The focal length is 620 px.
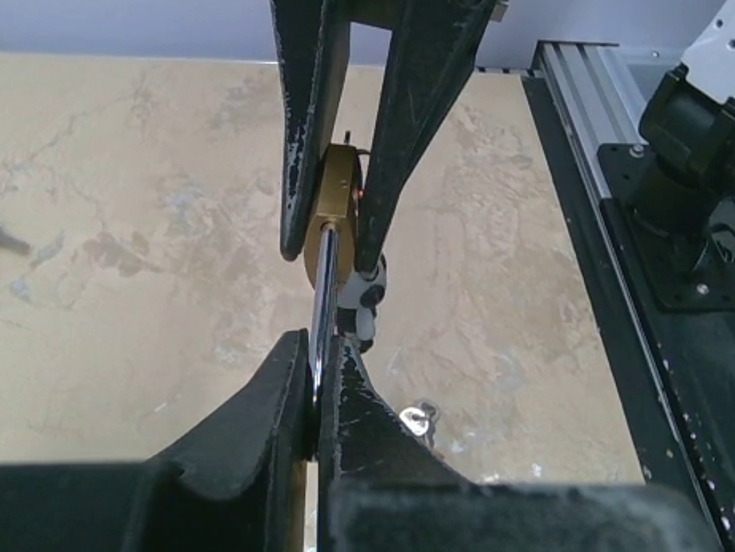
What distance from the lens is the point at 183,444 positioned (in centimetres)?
8.5

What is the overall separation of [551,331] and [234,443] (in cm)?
43.0

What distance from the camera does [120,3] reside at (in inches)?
27.02

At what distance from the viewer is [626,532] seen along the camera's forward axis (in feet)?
0.108

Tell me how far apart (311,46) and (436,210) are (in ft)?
1.398

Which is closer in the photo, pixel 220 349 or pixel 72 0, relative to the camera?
pixel 220 349

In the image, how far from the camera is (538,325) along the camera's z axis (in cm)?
48.7

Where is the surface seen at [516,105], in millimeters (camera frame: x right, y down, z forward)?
(161, -185, 667)

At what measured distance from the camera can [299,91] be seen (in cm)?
14.4

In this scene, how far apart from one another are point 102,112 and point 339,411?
2.004ft

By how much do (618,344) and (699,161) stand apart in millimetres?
149

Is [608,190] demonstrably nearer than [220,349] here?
No

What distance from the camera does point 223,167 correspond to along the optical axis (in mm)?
574

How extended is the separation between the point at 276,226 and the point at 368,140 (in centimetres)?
14.5

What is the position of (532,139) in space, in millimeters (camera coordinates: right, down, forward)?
(168, -140, 632)

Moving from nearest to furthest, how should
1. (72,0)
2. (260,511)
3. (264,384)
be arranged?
(260,511) → (264,384) → (72,0)

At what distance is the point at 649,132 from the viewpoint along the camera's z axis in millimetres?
484

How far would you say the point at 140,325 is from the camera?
18.17 inches

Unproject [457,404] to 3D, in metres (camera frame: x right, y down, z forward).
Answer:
(0.062, 0.090, 0.439)

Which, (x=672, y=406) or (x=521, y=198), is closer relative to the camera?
(x=672, y=406)

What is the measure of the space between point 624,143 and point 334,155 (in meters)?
0.549

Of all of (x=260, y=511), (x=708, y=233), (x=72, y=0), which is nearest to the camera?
(x=260, y=511)

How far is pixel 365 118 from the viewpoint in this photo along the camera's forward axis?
63.4cm
